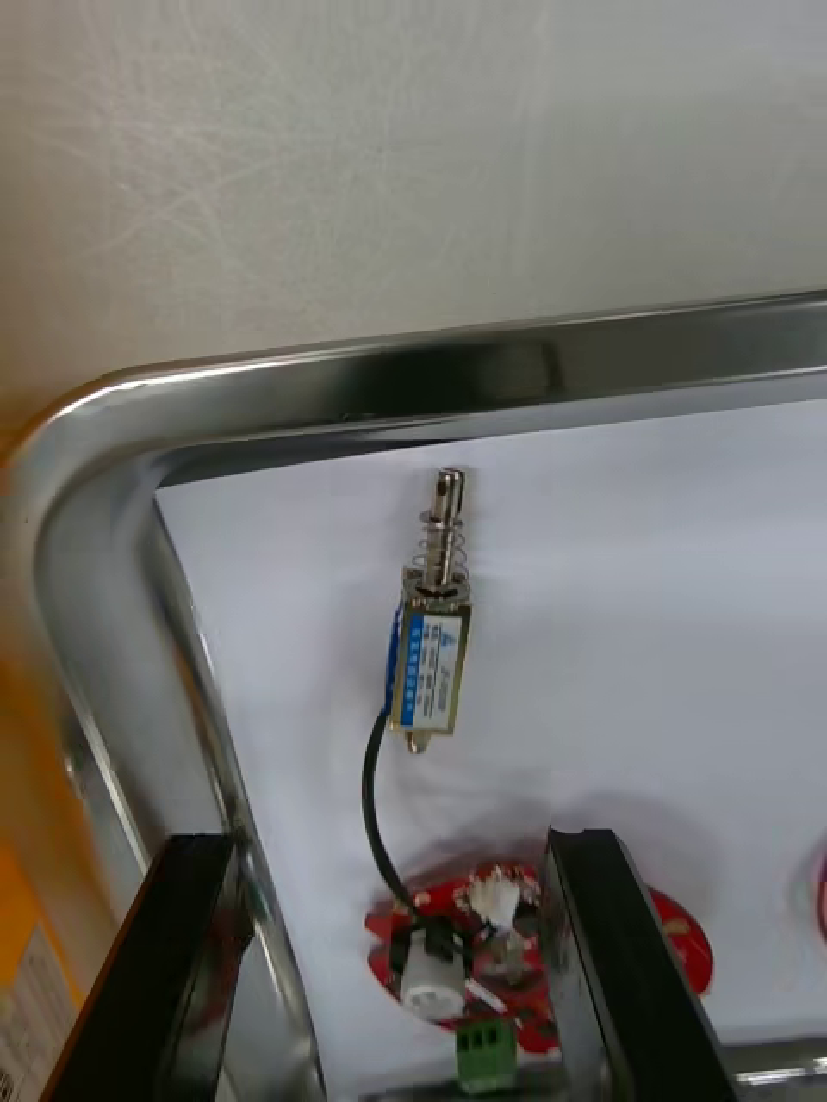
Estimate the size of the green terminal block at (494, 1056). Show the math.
Physical span ≈ 1.7 cm
Edge pixels: (456, 1058), (515, 1056)
Span in the image = √((515 - 456)² + (1058 - 1056)²) = 59 px
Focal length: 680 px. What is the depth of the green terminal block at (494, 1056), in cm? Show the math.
Depth = focal length · physical span / span in the image = 680 · 1.7 / 59 = 19.6 cm
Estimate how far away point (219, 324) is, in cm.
12.1
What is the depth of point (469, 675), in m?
0.151
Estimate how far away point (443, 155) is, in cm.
11.1
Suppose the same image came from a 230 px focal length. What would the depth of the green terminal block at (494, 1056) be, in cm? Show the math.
Depth = focal length · physical span / span in the image = 230 · 1.7 / 59 = 6.6 cm
